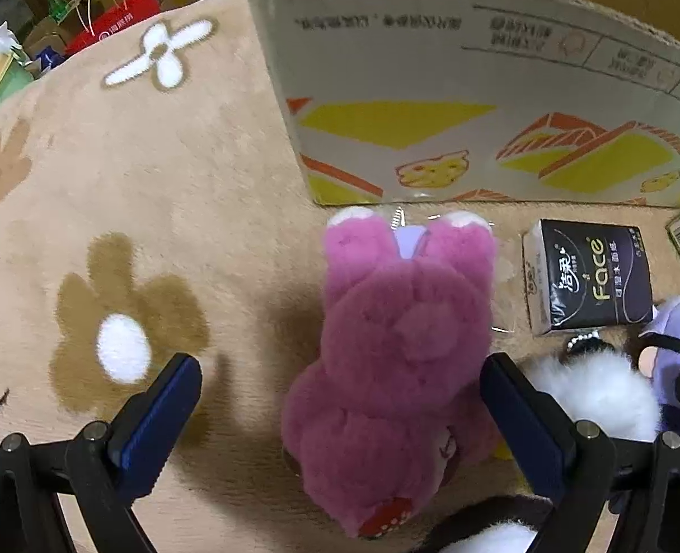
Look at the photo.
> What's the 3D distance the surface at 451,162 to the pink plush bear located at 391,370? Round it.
8 cm.
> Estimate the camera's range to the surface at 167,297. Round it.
15 cm.
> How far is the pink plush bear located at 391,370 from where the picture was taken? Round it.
9 cm.
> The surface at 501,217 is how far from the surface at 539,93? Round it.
8 cm.
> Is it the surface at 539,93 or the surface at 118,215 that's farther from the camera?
The surface at 118,215.
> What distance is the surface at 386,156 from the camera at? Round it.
11 cm.
